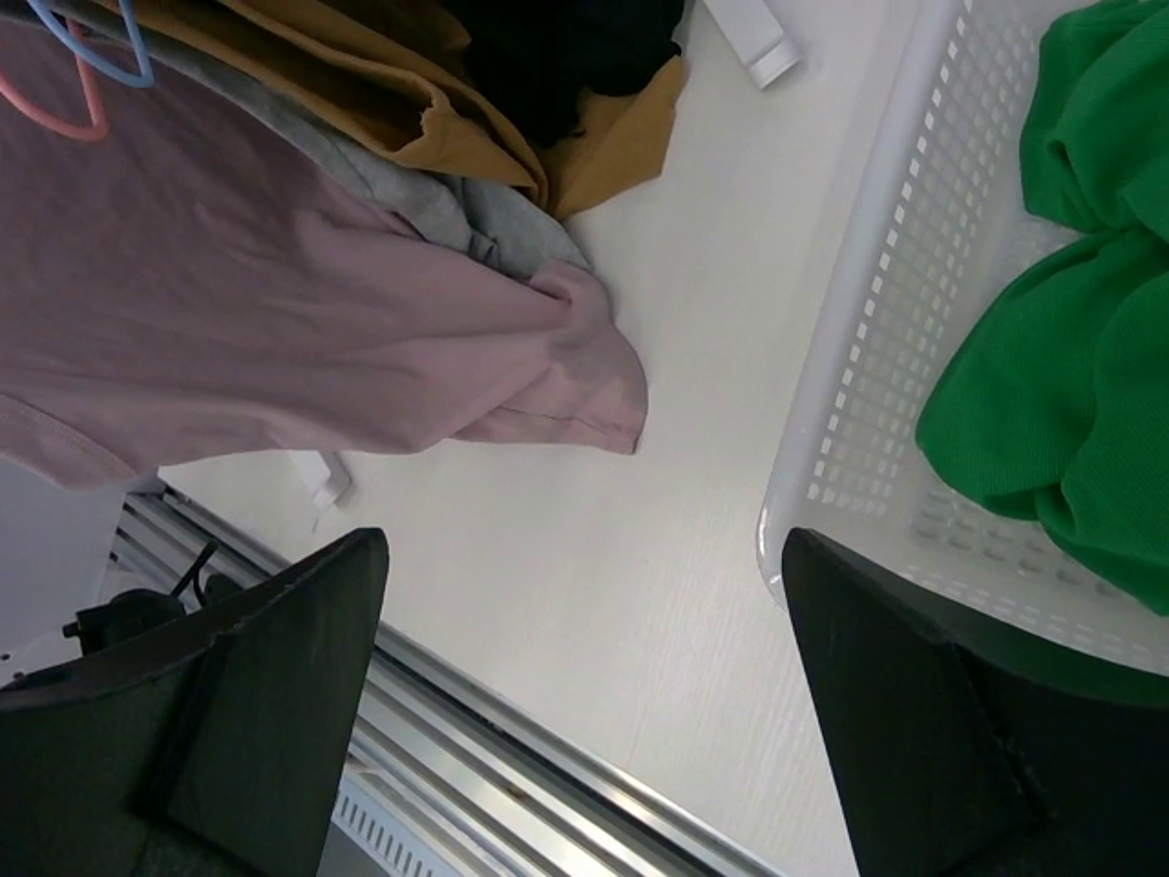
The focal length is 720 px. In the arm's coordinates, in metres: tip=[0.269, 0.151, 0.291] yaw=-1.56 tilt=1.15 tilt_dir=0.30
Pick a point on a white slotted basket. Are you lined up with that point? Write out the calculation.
White slotted basket: pixel (939, 236)
Going straight down, the gripper lands at: (868, 565)
Offset right in the image ~ 0.056 m
Offset up in the image ~ 0.148 m
Image right, in the arm's axes = (cos(yaw), sin(yaw)) = (cos(-1.56), sin(-1.56)) = (0.011, -1.000)
Image up, in the arm's axes = (-sin(yaw), cos(yaw)) = (1.000, 0.011)
Move = offset right * image right + offset up * image up = 0.056 * (0.011, -1.000) + 0.148 * (1.000, 0.011) = (0.149, -0.054) m
Target = tip + move = (0.269, 0.151) + (0.149, -0.054) = (0.418, 0.097) m
Distance to move = sqrt(0.149**2 + (-0.054)**2) = 0.158 m
Lined up (within 0.02 m)? 0.158 >= 0.02, so no
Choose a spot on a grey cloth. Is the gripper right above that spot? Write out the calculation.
Grey cloth: pixel (477, 218)
Going straight down, the gripper lands at: (868, 565)
Offset right in the image ~ -0.224 m
Offset up in the image ~ 0.238 m
Image right, in the arm's axes = (cos(yaw), sin(yaw)) = (cos(-1.56), sin(-1.56)) = (0.011, -1.000)
Image up, in the arm's axes = (-sin(yaw), cos(yaw)) = (1.000, 0.011)
Move = offset right * image right + offset up * image up = -0.224 * (0.011, -1.000) + 0.238 * (1.000, 0.011) = (0.236, 0.227) m
Target = tip + move = (0.269, 0.151) + (0.236, 0.227) = (0.505, 0.378) m
Distance to move = sqrt(0.236**2 + 0.227**2) = 0.327 m
Lined up (within 0.02 m)? 0.327 >= 0.02, so no
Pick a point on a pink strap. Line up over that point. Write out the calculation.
Pink strap: pixel (30, 108)
Going straight down, the gripper lands at: (868, 565)
Offset right in the image ~ -0.257 m
Offset up in the image ~ 0.188 m
Image right, in the arm's axes = (cos(yaw), sin(yaw)) = (cos(-1.56), sin(-1.56)) = (0.011, -1.000)
Image up, in the arm's axes = (-sin(yaw), cos(yaw)) = (1.000, 0.011)
Move = offset right * image right + offset up * image up = -0.257 * (0.011, -1.000) + 0.188 * (1.000, 0.011) = (0.185, 0.259) m
Target = tip + move = (0.269, 0.151) + (0.185, 0.259) = (0.454, 0.410) m
Distance to move = sqrt(0.185**2 + 0.259**2) = 0.318 m
Lined up before the move (within 0.02 m)? 0.318 >= 0.02, so no
